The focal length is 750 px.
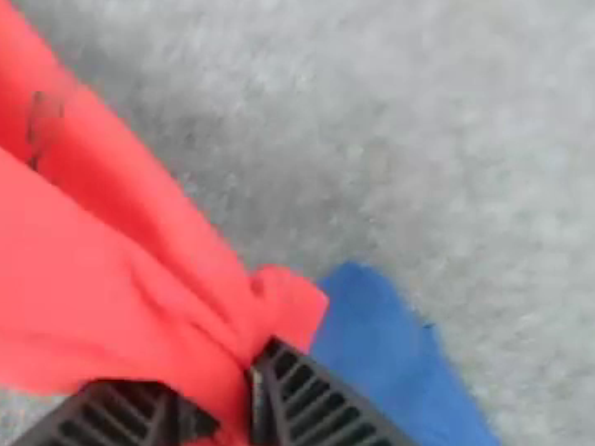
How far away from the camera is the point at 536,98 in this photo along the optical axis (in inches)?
17.71

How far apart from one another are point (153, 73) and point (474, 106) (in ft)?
0.611

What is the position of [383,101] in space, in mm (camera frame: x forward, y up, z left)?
(406, 66, -47)

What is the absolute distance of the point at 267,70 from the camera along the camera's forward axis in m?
0.379

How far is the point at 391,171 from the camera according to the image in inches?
15.84

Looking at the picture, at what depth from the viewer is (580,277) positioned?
1.459 ft

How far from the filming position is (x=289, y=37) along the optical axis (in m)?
0.387

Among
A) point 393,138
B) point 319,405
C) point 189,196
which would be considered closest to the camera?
point 319,405

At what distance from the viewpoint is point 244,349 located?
13.0 centimetres

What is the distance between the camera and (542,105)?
1.481 ft

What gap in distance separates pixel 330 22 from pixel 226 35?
0.061m

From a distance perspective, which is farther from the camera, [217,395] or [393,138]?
[393,138]

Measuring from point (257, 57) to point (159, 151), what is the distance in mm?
73

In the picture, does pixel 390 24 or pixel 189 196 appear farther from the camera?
pixel 390 24

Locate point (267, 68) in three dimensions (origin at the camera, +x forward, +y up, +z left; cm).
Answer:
(38.0, 7.8, 1.5)

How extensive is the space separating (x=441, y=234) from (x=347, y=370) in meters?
0.105

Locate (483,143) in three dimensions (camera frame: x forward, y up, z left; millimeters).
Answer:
(429, 45, -106)

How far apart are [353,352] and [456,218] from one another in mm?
111

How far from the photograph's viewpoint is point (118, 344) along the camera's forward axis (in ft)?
0.395

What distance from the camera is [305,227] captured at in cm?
37.7

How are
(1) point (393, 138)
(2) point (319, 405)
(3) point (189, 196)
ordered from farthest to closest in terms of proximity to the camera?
(1) point (393, 138) > (3) point (189, 196) > (2) point (319, 405)

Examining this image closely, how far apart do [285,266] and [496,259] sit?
0.422ft
